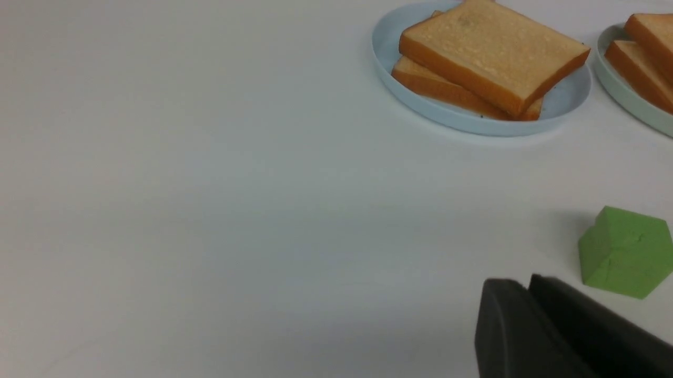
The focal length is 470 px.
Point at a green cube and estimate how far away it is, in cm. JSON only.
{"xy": [623, 252], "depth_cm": 24.6}
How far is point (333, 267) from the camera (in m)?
0.261
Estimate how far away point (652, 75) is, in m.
0.402
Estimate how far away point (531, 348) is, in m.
0.088
